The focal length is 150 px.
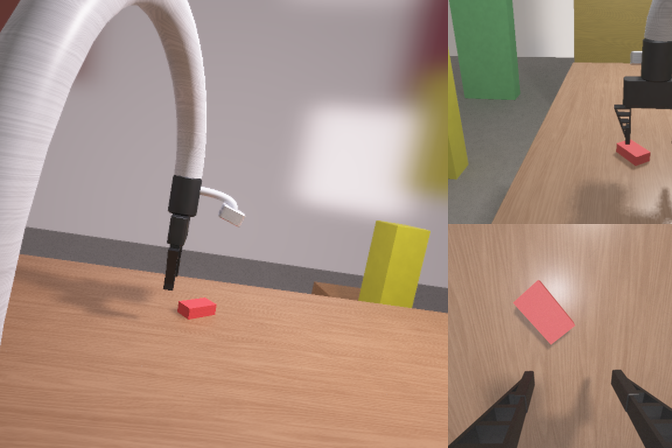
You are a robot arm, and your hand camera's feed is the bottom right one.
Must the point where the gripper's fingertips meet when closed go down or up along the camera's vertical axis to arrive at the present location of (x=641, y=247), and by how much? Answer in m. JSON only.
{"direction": "up", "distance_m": 0.136}

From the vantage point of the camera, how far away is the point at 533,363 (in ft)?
0.668

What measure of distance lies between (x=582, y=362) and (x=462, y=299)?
0.557 ft

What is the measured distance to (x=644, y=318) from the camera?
0.608 feet

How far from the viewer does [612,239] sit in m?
0.158

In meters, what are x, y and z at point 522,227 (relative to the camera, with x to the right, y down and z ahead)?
(-0.039, -0.113, 0.153)

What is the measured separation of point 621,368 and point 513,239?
20.8cm

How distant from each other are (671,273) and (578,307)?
111 millimetres

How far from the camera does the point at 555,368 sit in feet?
0.677

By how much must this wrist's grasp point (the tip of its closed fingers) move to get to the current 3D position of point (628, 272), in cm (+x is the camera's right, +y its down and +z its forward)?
(6.7, -11.2, 2.9)

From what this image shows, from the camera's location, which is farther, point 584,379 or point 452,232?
point 584,379

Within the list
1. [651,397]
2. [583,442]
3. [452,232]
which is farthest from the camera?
[583,442]

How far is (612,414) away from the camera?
0.234 metres

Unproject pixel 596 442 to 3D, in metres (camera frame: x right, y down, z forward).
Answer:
(0.063, 0.183, 0.253)

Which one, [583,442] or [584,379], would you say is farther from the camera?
[583,442]

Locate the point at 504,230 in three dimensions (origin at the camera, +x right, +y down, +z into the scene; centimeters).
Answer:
(-5.8, -11.1, 15.4)

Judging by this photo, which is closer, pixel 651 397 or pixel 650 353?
pixel 651 397

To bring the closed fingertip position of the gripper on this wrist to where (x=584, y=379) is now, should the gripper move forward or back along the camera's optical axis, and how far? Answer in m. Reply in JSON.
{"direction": "forward", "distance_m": 0.073}

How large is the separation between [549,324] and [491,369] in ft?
0.362

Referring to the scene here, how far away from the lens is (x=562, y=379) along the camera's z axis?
0.697 ft

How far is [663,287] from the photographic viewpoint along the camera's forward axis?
0.571ft

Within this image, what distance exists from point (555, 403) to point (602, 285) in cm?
17.9

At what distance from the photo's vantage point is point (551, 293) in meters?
0.175

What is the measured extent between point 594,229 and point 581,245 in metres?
0.020

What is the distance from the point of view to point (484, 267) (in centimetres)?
16.5

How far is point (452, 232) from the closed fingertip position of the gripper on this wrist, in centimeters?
19.4

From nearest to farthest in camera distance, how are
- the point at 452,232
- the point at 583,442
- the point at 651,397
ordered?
the point at 651,397
the point at 452,232
the point at 583,442
